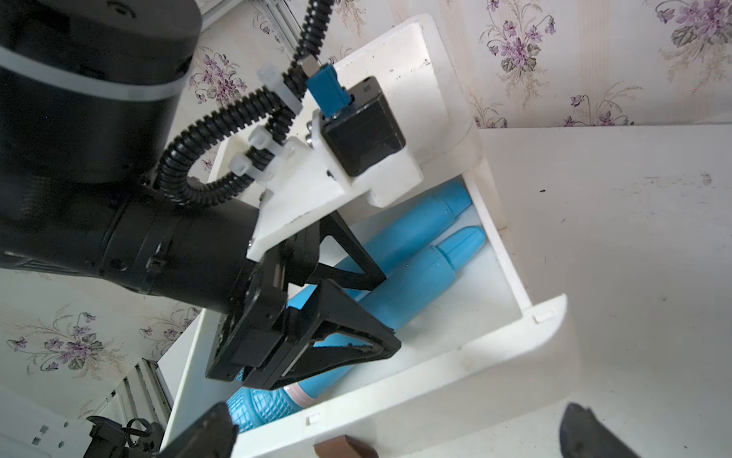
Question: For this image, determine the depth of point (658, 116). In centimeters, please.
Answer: The depth is 46.2 cm.

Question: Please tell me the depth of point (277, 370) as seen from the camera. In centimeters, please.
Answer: It's 17.1 cm away.

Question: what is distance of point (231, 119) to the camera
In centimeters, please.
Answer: That's 13.3 cm.

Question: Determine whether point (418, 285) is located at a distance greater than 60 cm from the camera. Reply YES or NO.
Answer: NO.

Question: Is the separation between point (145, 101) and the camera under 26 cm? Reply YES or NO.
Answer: YES.

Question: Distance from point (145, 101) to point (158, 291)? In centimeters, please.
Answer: About 8.0 cm.

